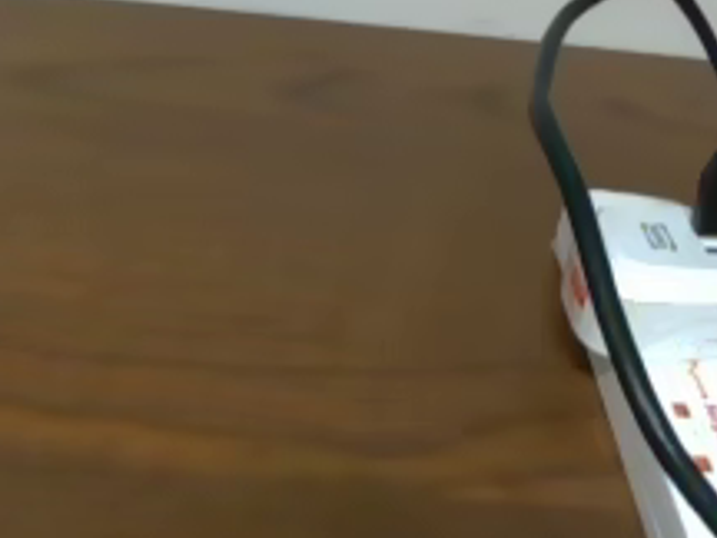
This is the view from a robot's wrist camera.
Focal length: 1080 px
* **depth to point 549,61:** 21.4 in.
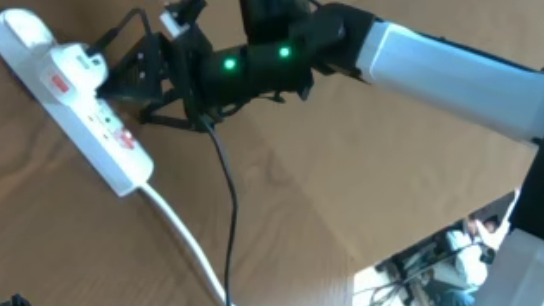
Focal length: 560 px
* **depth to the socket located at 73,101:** 21.1 in.
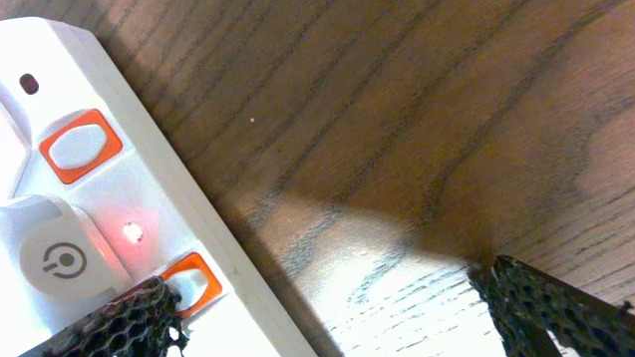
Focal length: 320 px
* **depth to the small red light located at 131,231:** 3.8 in.
